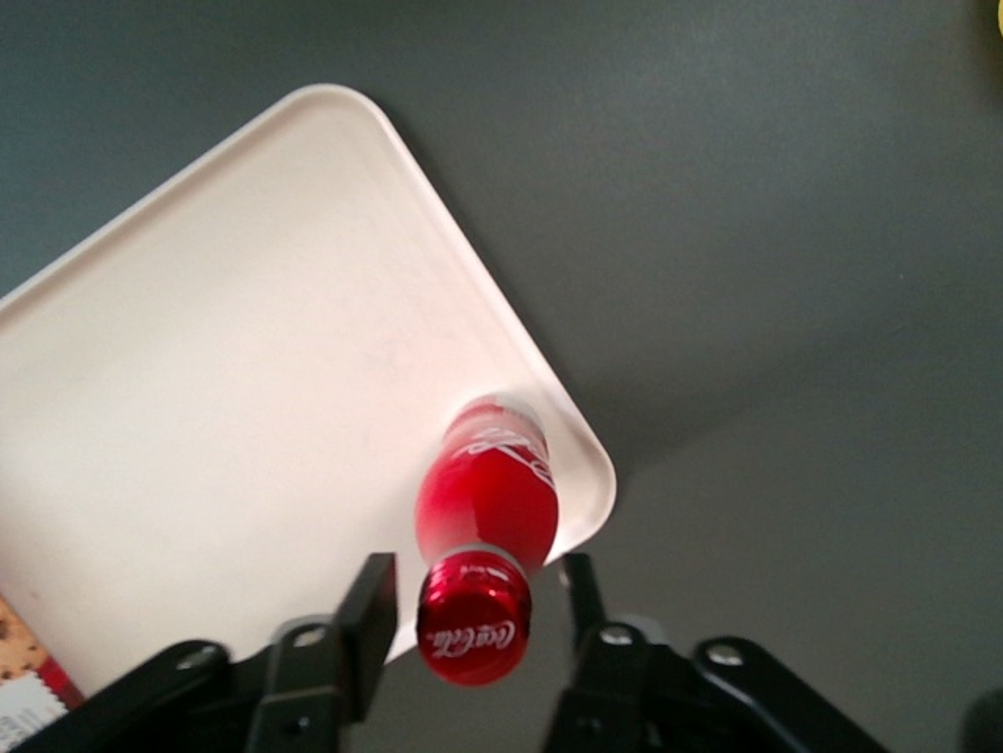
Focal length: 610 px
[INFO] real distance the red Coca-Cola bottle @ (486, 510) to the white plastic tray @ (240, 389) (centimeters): 19
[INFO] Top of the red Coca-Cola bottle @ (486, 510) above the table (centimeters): 18
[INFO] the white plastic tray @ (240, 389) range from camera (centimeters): 31
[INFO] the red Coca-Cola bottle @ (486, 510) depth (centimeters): 18
